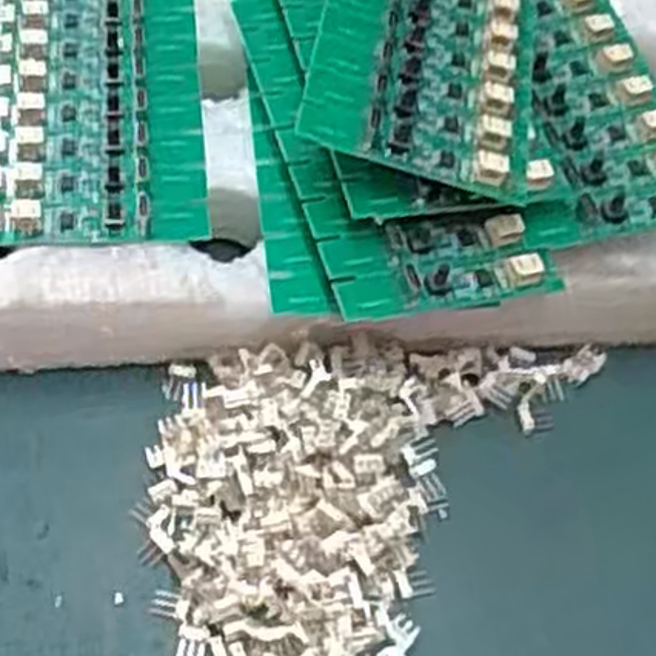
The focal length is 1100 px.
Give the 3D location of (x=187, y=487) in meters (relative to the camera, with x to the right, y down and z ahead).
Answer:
(-0.039, 0.044, 0.296)

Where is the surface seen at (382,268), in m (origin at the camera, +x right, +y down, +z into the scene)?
(0.014, -0.016, 0.297)

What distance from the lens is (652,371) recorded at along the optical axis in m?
0.343

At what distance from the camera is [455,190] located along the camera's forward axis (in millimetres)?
297

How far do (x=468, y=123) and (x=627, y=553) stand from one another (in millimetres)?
126

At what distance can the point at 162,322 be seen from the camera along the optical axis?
1.002 ft

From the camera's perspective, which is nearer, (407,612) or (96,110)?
(407,612)

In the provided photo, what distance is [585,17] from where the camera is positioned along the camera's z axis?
35.8 centimetres

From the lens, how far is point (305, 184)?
0.315 meters

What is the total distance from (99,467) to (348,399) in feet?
0.237

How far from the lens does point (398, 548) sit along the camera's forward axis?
29.1 centimetres

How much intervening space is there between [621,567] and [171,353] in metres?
0.138

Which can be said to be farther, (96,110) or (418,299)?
(96,110)

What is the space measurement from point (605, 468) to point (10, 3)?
0.236 meters

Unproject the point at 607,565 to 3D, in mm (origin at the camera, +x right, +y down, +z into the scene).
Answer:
(76, 65, 309)

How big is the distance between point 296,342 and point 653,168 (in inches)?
4.44

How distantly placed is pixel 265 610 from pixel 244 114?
152mm

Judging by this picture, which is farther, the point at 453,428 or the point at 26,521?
the point at 453,428

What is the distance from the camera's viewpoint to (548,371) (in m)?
0.335

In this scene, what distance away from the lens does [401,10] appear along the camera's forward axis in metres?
0.324

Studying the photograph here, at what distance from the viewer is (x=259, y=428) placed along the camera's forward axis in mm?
301
